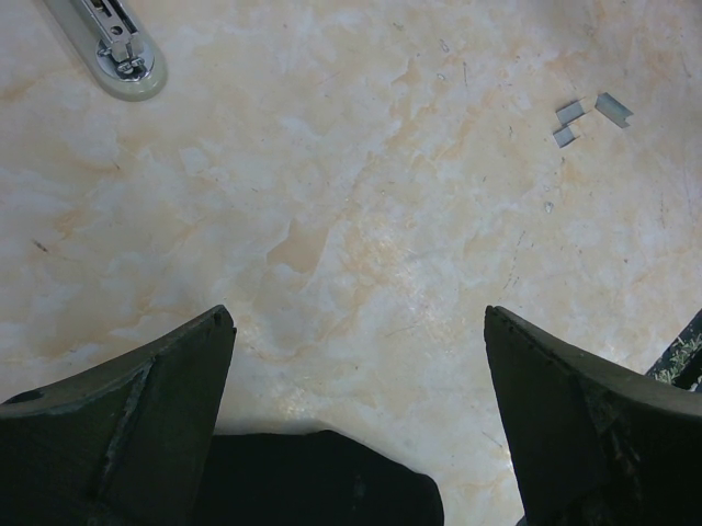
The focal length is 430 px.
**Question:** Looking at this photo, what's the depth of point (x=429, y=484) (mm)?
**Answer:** 271mm.

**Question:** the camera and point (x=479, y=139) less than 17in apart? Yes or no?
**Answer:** Yes.

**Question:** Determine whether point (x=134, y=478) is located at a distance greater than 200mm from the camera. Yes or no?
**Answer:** No.

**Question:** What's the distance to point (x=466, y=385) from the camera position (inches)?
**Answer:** 11.6in.

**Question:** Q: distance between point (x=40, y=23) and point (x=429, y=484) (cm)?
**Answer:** 34.7cm.

